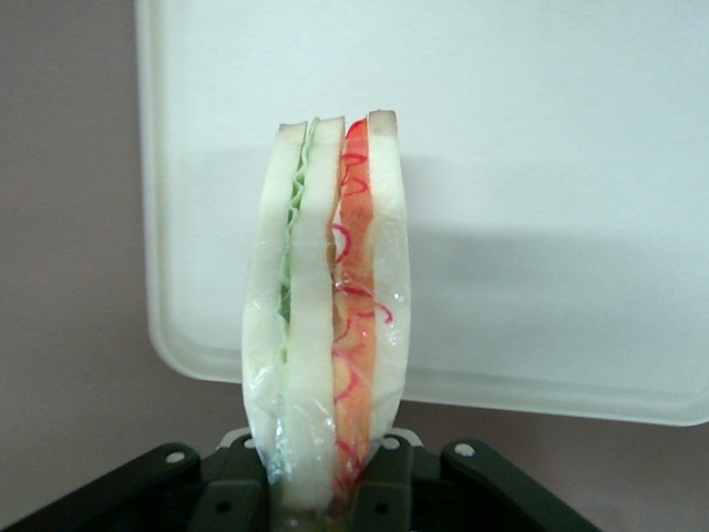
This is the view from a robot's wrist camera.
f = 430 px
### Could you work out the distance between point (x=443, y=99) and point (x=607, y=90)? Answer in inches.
3.5

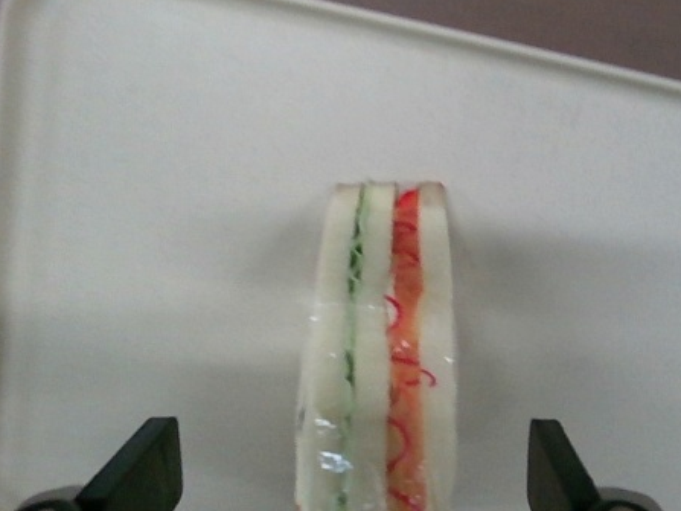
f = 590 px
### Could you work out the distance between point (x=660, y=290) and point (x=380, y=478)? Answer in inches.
6.4

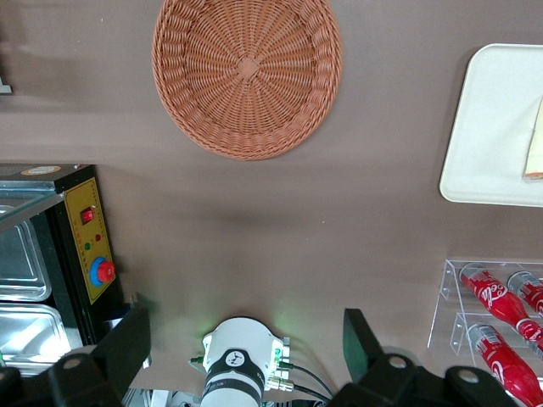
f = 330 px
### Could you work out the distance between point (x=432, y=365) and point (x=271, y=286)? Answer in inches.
16.9

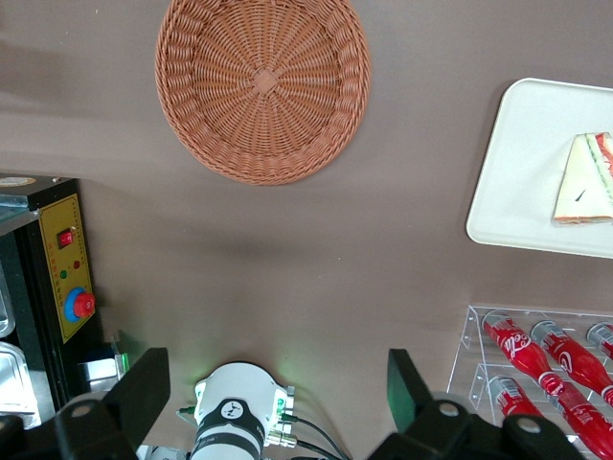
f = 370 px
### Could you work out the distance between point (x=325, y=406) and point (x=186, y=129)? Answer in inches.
24.1

